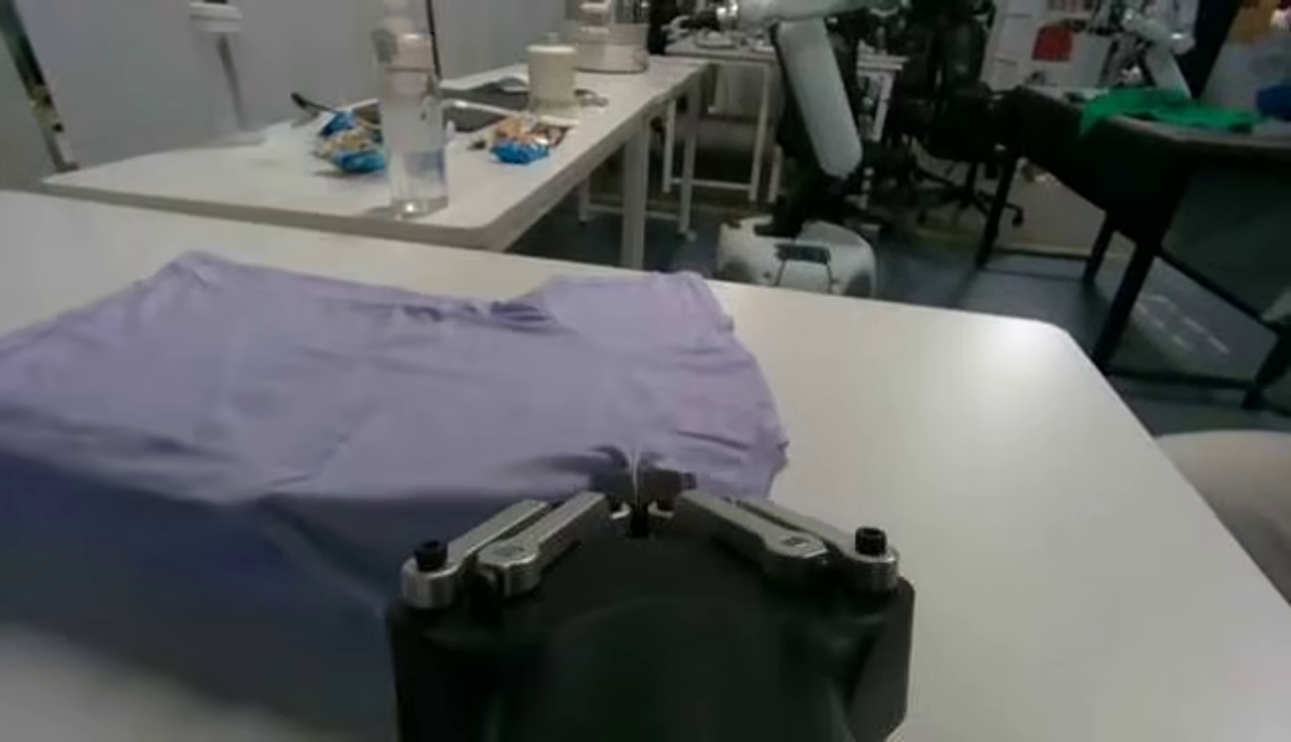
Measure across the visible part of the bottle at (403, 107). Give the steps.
Physical size ≈ 6.1 cm
Edge pixels: (381, 110), (440, 104)
Apparent size = √((440 - 381)² + (110 - 104)²) = 59 px
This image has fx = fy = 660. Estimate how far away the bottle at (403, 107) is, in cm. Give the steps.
Depth = focal length · physical size / apparent size = 660 · 6.1 / 59 = 68.2 cm
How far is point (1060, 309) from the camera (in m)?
2.753
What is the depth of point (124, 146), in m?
1.167
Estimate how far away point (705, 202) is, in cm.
364.6
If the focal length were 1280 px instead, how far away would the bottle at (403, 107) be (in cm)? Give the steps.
Depth = focal length · physical size / apparent size = 1280 · 6.1 / 59 = 132.3 cm
